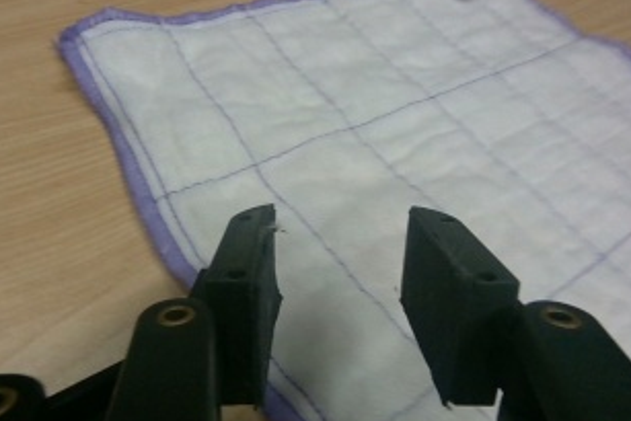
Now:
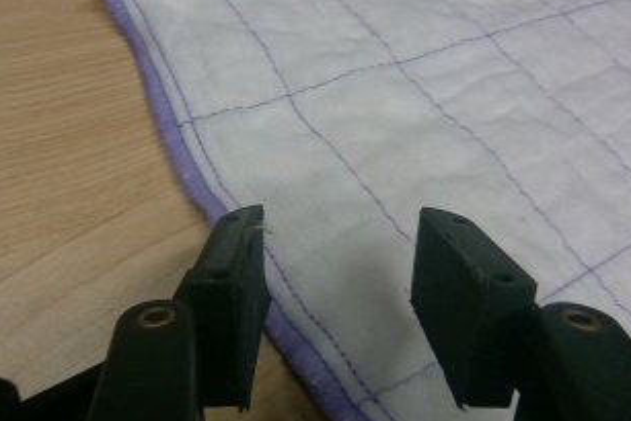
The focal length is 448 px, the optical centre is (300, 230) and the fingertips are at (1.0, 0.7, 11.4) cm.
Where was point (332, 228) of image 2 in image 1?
[301, 292]
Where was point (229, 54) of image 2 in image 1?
[197, 129]
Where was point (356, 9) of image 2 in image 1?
[312, 77]
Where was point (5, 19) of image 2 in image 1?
out of view
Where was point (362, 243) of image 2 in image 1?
[329, 304]
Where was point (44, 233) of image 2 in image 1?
[35, 314]
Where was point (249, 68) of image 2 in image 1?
[217, 141]
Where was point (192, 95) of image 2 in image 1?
[165, 171]
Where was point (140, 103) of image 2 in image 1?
[118, 180]
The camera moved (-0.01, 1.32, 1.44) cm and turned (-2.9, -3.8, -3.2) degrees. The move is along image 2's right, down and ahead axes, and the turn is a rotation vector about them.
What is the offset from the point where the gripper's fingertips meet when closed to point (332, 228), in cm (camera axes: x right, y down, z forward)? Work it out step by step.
Same point in image 1: (301, 292)
Lens distortion: small
Without the rotation = (301, 292) rotated by (2.9, 3.8, 3.2) degrees = (328, 270)
Shift in y = 270 − 228 = 42 px
Pixels from centre = 270 − 230 = 40 px
Depth = (focal length × move down − pixels from centre × move ahead) ÷ shift = (448 × 1.32 − 40 × 1.44) ÷ 42 = (591.36 − 57.6) ÷ 42 = 533.76 ÷ 42 = 12.7 cm
Right of the camera = (x − centre x) × depth ÷ focal length = (332 − 300) × 12.7 ÷ 448 = 0.9 cm
Down from the camera = (y − centre y) × depth ÷ focal length = (228 − 230) × 12.7 ÷ 448 = -0.1 cm
Offset = (right, down, depth) − fingertips = (0.9, -0.1, 12.7) − (1.0, 0.7, 11.4) = (-0.1, -0.8, 1.3) cm
Would closing now pinch that exact spot? no
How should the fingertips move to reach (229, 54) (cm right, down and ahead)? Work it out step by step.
Same point in image 1: (197, 129)
Lens distortion: small
Without the rotation = (197, 129) rotated by (2.9, 3.8, 3.2) degrees = (233, 102)
Shift in y = 102 − 54 = 48 px
Pixels from centre = 102 − 230 = -128 px
Depth = (focal length × move down − pixels from centre × move ahead) ÷ shift = (448 × 1.32 − (-128) × 1.44) ÷ 48 = (591.36 − (-184.32)) ÷ 48 = 775.68 ÷ 48 = 16.2 cm
Right of the camera = (x − centre x) × depth ÷ focal length = (229 − 300) × 16.2 ÷ 448 = -2.6 cm
Down from the camera = (y − centre y) × depth ÷ focal length = (54 − 230) × 16.2 ÷ 448 = -6.4 cm
Offset = (right, down, depth) − fingertips = (-2.6, -6.4, 16.2) − (1.0, 0.7, 11.4) = (-3.6, -7.1, 4.8) cm
Would closing now pinch that exact spot? no
